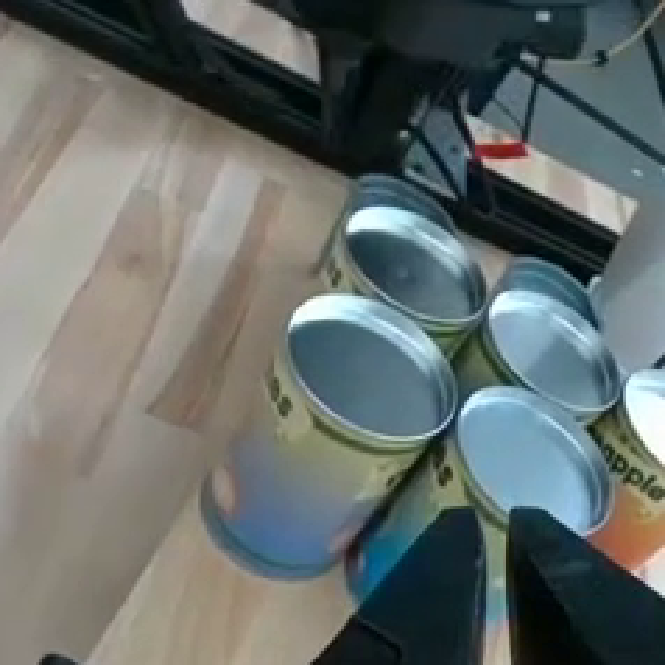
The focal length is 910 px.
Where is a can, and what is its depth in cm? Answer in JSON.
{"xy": [353, 412], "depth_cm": 30.2}
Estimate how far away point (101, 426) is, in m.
0.419
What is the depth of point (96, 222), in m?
0.503
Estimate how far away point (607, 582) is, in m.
0.084
